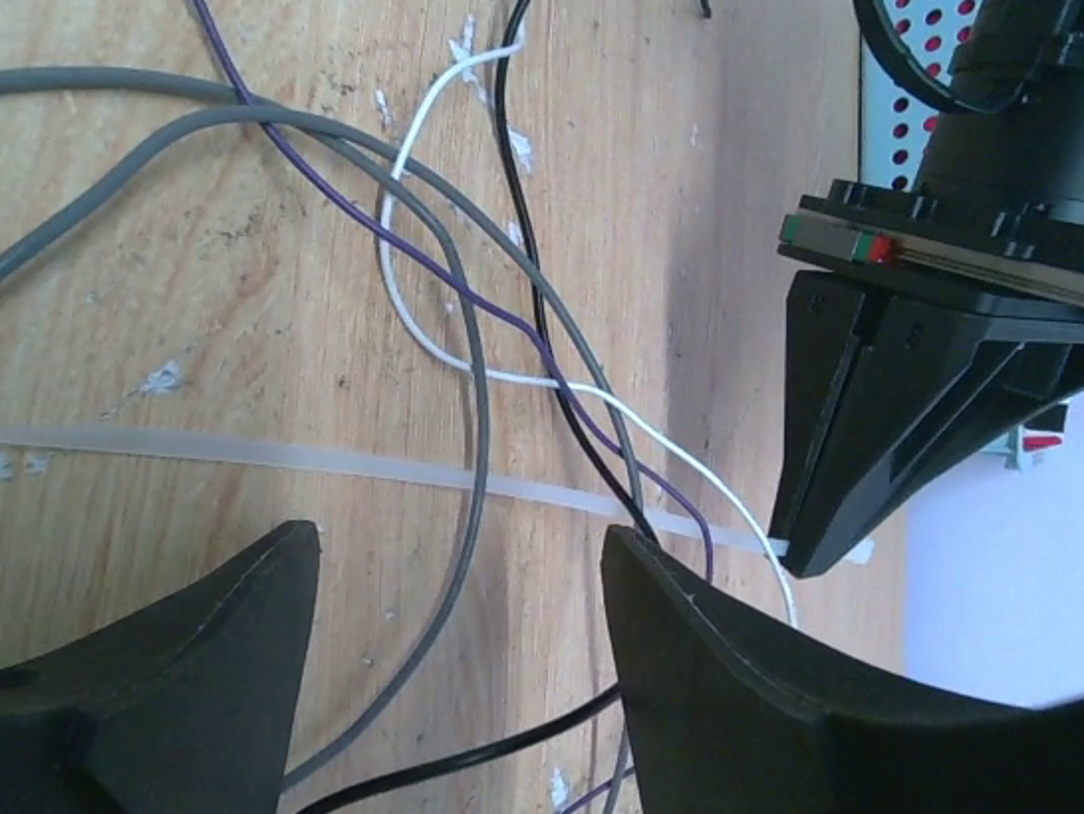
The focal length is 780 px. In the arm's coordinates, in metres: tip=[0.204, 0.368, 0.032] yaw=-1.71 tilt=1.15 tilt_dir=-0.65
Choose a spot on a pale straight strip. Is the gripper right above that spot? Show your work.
Pale straight strip: at (147, 443)
Spot straight below the gripper: (359, 537)
Offset right in the picture ≈ -0.048 m
Offset up in the picture ≈ 0.019 m
Picture right, in the arm's axes = (cos(yaw), sin(yaw)) = (cos(-1.71), sin(-1.71)) = (-0.139, -0.990)
Picture up, in the arm's axes = (-sin(yaw), cos(yaw)) = (0.990, -0.139)
Move = offset right · picture right + offset up · picture up = -0.048 · (-0.139, -0.990) + 0.019 · (0.990, -0.139) = (0.025, 0.045) m
New position = tip + move = (0.204, 0.368) + (0.025, 0.045) = (0.229, 0.413) m
Distance to move = √(0.025² + 0.045²) = 0.051 m
Lined up (within 0.02 m)? 0.051 ≥ 0.02, so no
